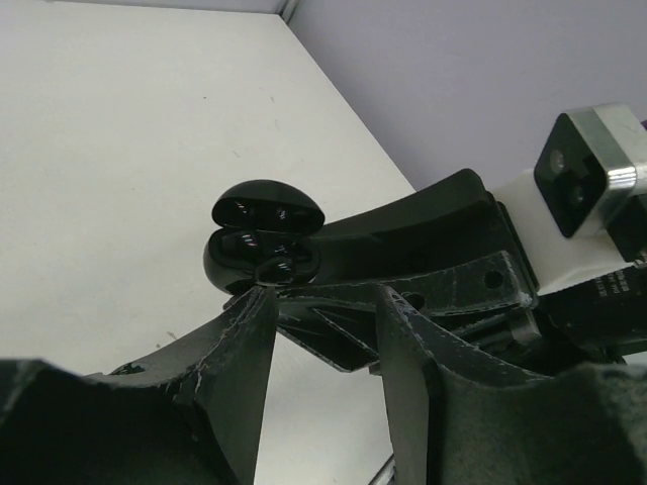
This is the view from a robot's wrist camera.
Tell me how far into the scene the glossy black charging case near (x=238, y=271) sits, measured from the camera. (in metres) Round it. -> 0.16 metres
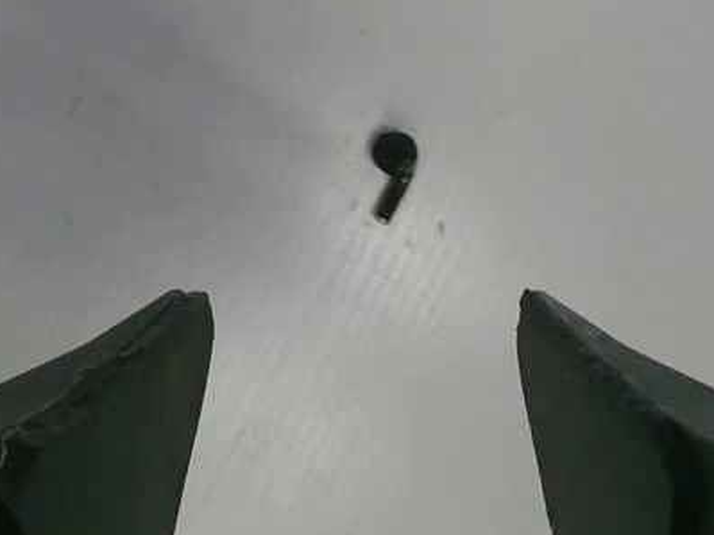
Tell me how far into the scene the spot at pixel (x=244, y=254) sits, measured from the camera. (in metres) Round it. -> 0.24 metres
